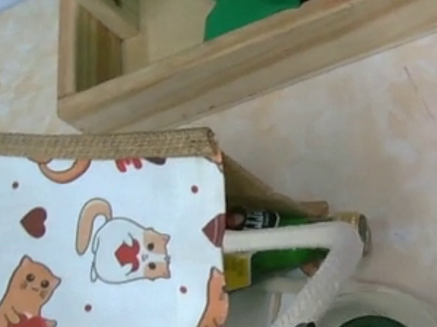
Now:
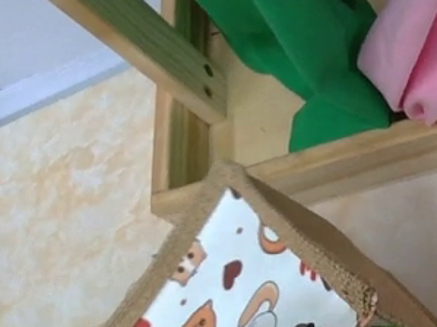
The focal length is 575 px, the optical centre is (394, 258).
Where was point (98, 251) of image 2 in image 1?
hidden
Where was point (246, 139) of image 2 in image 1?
[160, 49]
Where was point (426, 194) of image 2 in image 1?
[345, 84]
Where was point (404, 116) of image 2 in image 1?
out of view
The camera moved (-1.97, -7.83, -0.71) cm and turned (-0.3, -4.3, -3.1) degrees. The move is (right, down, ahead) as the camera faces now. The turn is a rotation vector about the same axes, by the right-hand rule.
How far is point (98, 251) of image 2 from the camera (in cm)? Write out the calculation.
Match in image 1: hidden, so can't triangulate
Depth by eye ≈ 49.7 cm
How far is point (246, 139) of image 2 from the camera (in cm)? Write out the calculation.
Match in image 1: (160, 49)
Lens distortion: small
Corrected for the turn = (160, 49) rotated by (0.3, 4.3, 3.1) degrees = (220, 40)
Disparity in y = 40 - 139 = -99 px
Pixels from centre = 40 - 258 = -218 px
Depth = (focal length * move down - pixels from centre * move ahead) / disparity = (575 * (-7.83) - (-218) * (-0.71)) / (-99) = (-4502.25 - 154.78) / (-99) = -4657.03 / (-99) = 47.0 cm
